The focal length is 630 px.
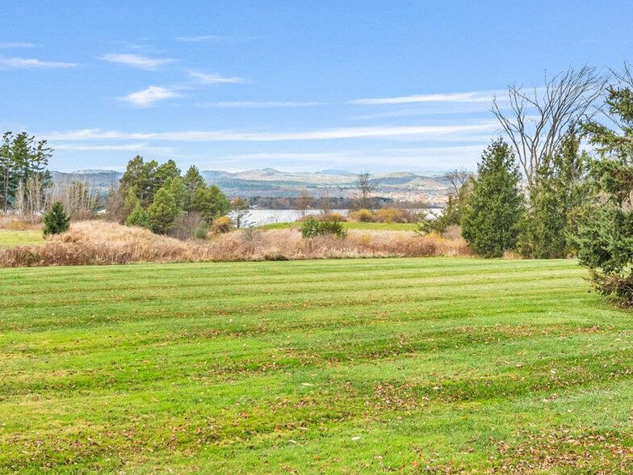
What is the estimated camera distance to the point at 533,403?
7.02 meters

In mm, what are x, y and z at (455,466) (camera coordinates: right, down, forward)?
(1115, 1850, 5243)

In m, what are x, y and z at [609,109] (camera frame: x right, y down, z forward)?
(5.92, -2.61, 13.18)

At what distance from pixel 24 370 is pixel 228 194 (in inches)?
2732

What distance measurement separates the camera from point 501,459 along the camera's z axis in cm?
542

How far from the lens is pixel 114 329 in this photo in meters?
10.9

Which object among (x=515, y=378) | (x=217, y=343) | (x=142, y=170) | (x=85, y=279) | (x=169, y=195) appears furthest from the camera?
(x=142, y=170)

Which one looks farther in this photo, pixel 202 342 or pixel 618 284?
pixel 618 284

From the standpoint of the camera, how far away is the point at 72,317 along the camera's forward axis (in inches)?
471

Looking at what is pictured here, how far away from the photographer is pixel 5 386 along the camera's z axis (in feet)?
24.3

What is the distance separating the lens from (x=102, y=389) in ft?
24.1

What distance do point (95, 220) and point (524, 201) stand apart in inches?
1505

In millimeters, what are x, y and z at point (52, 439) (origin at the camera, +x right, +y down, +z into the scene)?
(-2429, 1861, 5677)

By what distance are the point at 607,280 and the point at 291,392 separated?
29.9ft

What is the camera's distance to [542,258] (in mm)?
27401

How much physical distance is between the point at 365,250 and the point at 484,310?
1688 centimetres

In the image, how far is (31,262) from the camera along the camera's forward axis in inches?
912

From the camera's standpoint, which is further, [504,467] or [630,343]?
[630,343]

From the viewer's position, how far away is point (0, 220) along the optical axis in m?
55.5

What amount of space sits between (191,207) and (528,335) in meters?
54.1

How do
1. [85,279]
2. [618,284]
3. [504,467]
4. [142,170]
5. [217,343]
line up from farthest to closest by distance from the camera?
[142,170], [85,279], [618,284], [217,343], [504,467]

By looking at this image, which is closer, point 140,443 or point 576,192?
point 140,443

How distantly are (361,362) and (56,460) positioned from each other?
453cm
